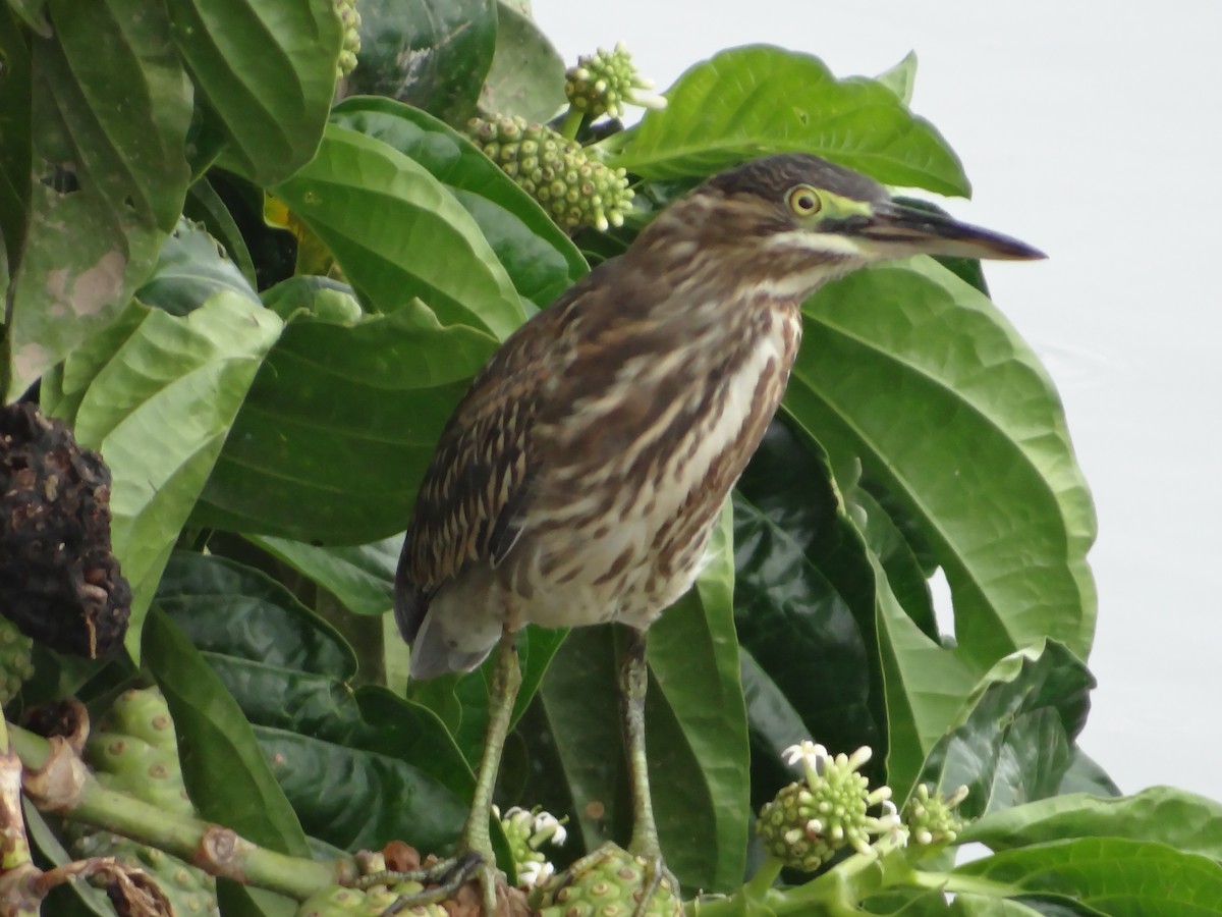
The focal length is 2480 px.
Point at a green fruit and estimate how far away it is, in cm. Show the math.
Location: (555, 172)
Opposite edges: (470, 120), (623, 215)
Apparent span = √((623 - 470)² + (215 - 120)²) = 180 px
Real span ≈ 6.5 cm
Depth = focal length · real span / apparent span = 2480 · 6.5 / 180 = 89.6 cm
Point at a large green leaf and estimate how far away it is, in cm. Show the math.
Location: (957, 448)
Opposite edges: (850, 276), (1081, 654)
Apparent span = √((1081 - 850)² + (654 - 276)²) = 443 px
Real span ≈ 16.4 cm
Depth = focal length · real span / apparent span = 2480 · 16.4 / 443 = 91.8 cm
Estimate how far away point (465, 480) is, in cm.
80.9
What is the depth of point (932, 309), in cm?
93.0
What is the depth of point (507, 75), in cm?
97.8
